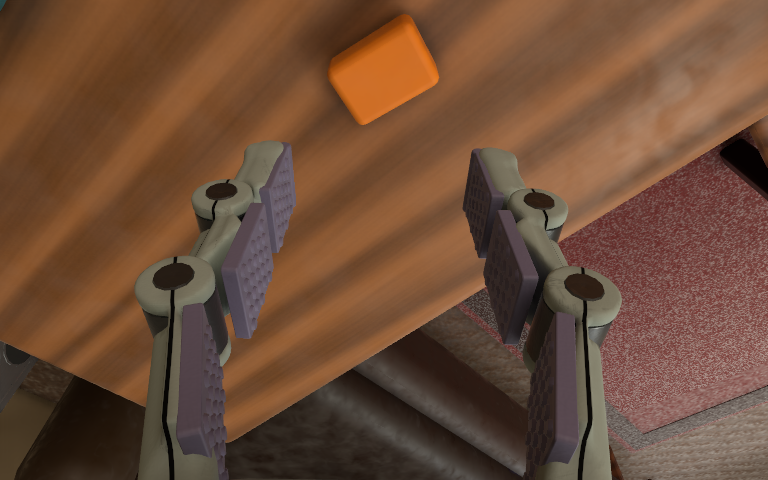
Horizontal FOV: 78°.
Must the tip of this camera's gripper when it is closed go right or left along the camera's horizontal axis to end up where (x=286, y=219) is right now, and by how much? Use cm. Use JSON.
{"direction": "left", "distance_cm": 2.9}

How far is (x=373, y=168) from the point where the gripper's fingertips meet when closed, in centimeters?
18.6

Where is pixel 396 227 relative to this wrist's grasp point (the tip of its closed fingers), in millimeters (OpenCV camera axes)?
(10, 1, 212)

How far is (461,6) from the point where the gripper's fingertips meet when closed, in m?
0.174

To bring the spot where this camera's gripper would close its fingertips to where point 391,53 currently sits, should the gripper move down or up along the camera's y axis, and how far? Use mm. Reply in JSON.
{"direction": "up", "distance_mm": 88}

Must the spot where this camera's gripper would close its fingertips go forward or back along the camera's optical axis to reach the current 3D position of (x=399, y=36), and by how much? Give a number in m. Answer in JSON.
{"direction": "forward", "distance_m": 0.105}

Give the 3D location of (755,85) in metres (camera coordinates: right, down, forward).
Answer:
(0.226, -0.094, 0.288)

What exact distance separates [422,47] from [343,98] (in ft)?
0.167

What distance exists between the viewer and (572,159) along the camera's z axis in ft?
1.044

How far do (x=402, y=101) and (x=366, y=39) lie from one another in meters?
0.038

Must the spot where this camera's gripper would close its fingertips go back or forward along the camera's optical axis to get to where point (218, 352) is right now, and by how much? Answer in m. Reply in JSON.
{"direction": "back", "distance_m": 0.037}

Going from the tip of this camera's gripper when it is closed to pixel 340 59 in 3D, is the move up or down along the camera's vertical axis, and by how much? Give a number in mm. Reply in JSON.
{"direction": "up", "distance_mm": 88}

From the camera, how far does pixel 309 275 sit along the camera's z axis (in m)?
0.380

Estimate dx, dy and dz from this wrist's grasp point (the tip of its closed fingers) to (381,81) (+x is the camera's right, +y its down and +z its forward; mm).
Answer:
(0, -76, 119)

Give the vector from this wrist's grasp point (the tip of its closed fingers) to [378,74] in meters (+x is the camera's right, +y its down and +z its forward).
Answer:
(-0.002, -0.079, 0.117)

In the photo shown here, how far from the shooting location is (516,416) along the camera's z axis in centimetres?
138.7

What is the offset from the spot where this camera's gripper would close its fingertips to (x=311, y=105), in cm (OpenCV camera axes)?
(-4.4, -7.3, 15.4)

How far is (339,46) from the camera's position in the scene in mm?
273

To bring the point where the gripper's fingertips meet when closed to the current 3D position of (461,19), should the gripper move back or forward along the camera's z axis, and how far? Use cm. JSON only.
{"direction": "forward", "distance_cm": 12.5}

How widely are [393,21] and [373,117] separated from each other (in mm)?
52
